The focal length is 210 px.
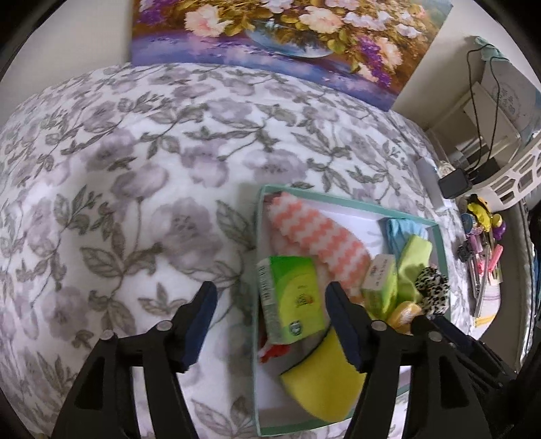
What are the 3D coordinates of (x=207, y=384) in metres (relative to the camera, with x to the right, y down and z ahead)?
(-0.056, 0.138, 0.144)

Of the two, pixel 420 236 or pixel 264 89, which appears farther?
pixel 264 89

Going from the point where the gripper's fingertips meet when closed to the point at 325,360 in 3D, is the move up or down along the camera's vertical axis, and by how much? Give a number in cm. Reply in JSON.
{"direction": "down", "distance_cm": 6.2}

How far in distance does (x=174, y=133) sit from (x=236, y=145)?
0.266ft

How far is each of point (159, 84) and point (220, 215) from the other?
27.3cm

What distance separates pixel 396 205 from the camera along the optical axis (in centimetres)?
28.0

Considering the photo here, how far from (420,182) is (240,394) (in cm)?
45.1

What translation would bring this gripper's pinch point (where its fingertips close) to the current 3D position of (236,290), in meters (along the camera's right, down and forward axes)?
(-0.030, 0.019, 0.052)

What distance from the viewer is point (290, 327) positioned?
0.430ft

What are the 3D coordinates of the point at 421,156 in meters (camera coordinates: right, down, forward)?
(0.365, -0.182, 0.375)

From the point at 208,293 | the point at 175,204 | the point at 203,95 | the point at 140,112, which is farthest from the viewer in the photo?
the point at 203,95

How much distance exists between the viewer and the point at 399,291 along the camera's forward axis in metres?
0.20

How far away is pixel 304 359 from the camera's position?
0.491 ft

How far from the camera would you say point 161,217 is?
185 millimetres

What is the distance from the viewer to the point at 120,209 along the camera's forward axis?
17.5 cm

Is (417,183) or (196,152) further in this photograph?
(417,183)

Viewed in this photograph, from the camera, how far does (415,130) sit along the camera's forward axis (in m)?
0.42

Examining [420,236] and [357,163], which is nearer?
[420,236]

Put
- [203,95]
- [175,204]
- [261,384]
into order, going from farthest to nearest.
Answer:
[203,95]
[175,204]
[261,384]

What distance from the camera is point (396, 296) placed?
7.18 inches

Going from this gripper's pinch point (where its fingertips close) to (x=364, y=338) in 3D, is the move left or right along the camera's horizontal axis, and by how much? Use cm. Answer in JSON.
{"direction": "right", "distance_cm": 3.9}

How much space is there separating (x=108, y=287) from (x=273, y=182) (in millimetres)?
207

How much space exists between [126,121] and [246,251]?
249 mm

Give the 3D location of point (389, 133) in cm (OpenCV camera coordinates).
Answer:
(25.5, -21.1, 35.4)

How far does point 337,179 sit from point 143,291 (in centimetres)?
26.1

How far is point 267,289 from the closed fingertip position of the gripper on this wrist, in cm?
1.6

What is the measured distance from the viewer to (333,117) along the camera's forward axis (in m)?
0.31
